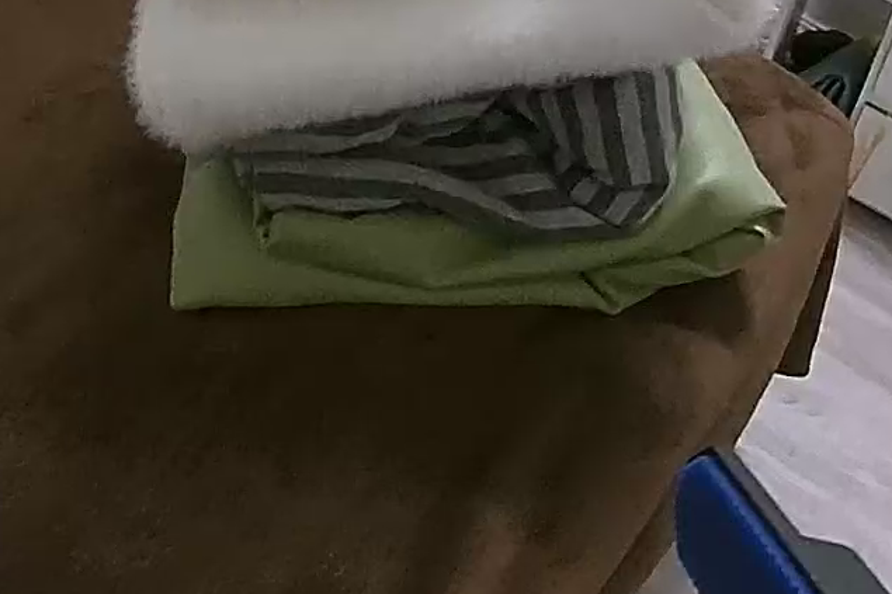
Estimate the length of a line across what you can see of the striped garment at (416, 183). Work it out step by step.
True size: about 18.3 cm
Opposite edges: (256, 206), (678, 146)
Size in the image = sqrt((678 - 256)^2 + (206 - 146)^2) = 426 px
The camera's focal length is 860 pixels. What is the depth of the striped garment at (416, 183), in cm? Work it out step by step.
Distance from the camera = focal length * true size / size in the image = 860 * 18.3 / 426 = 36.9 cm
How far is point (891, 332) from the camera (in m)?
0.948
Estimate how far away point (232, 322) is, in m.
0.379
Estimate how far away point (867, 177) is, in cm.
107.9
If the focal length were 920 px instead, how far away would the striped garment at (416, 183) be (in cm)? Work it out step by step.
Distance from the camera = focal length * true size / size in the image = 920 * 18.3 / 426 = 39.5 cm
